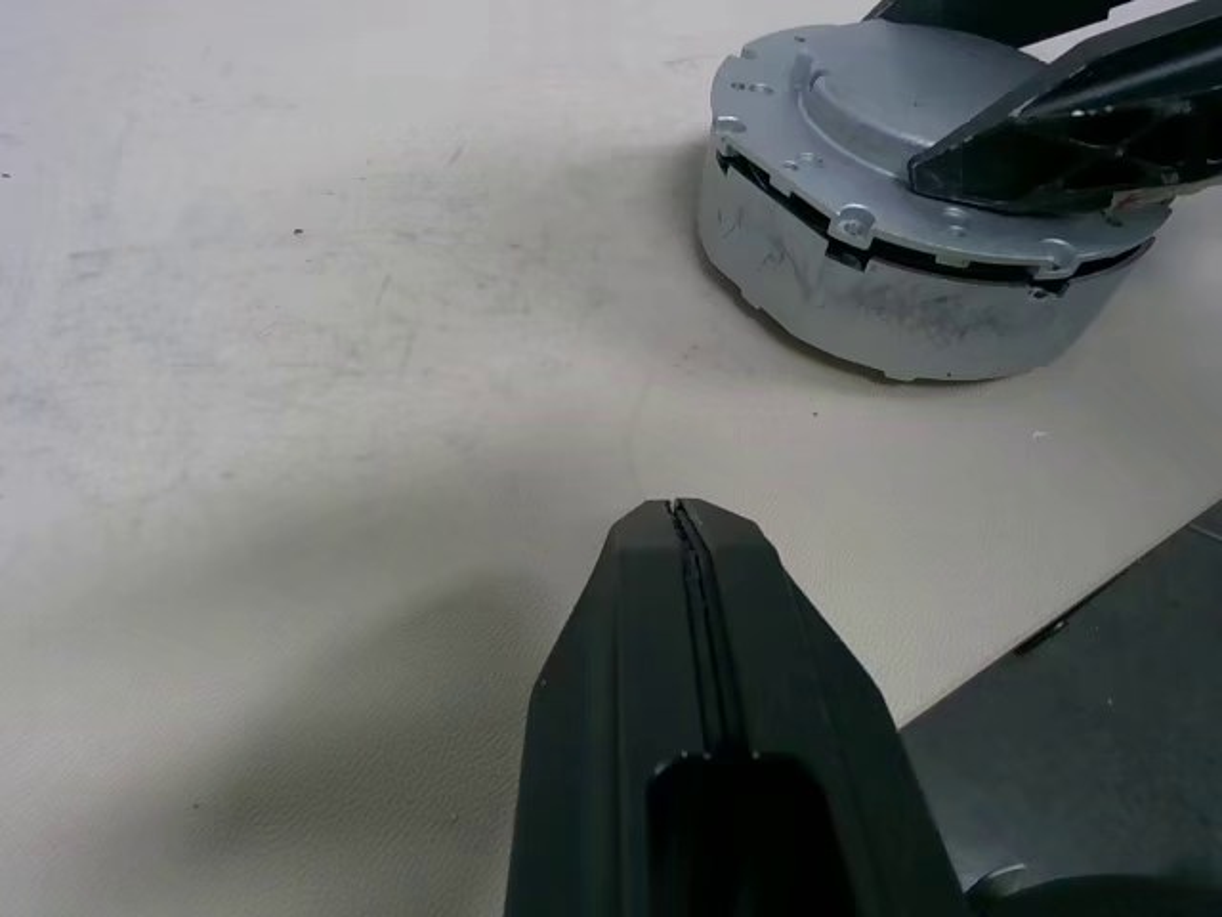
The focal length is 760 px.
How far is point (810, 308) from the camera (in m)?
0.151
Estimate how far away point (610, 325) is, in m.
0.164
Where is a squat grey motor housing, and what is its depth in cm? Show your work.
Location: (898, 308)
Edges: (701, 191), (1201, 191)
Span in the image = 1201 - 701 = 500 px
Actual span ≈ 8.8 cm
Depth = focal length × actual span / span in the image = 760 × 8.8 / 500 = 13.4 cm
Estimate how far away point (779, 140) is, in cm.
14.4
